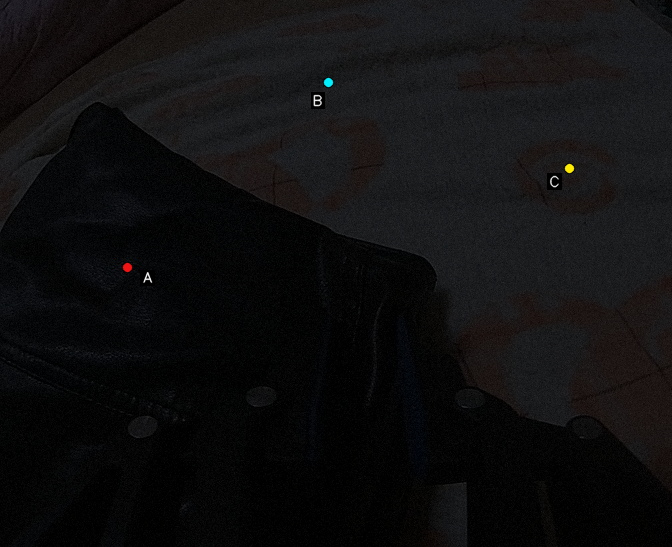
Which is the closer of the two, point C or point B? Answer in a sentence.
When point C and point B are compared by distance to the camera, the closer is point C.
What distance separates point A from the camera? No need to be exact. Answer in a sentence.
The range from the camera to point A is 0.12 m.
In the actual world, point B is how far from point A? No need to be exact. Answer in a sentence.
The 3D distance between point B and point A comes to 0.24 m.
